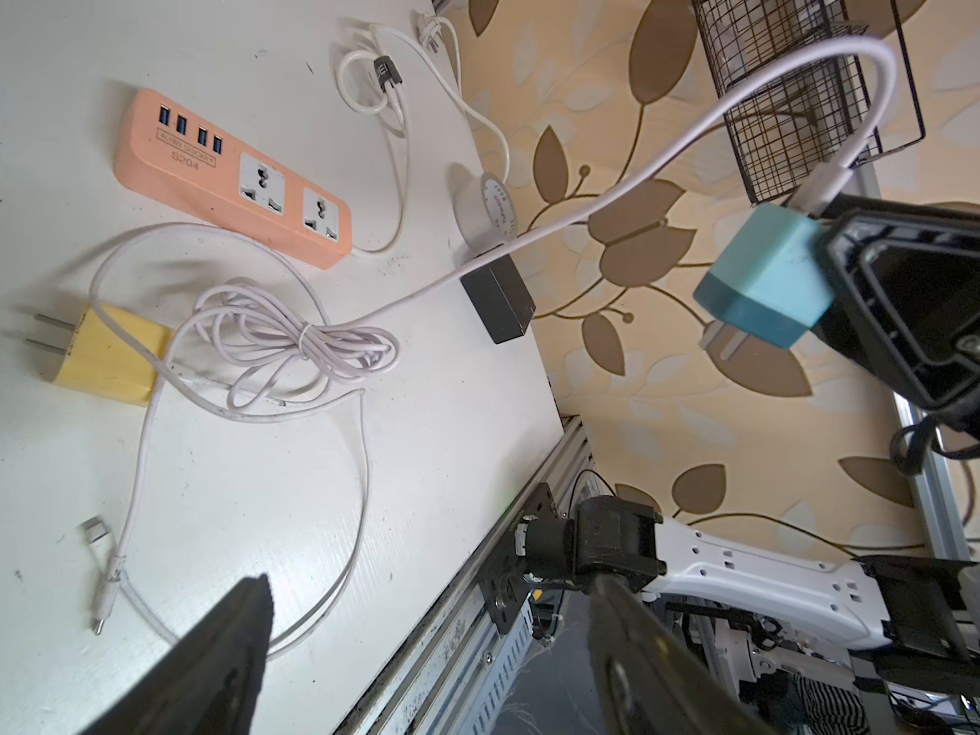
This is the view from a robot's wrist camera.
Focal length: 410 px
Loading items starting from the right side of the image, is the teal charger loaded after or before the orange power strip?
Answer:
before
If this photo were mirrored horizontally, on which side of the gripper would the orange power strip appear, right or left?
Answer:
right
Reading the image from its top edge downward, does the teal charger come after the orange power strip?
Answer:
yes
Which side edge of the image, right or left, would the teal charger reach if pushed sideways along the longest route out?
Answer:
left
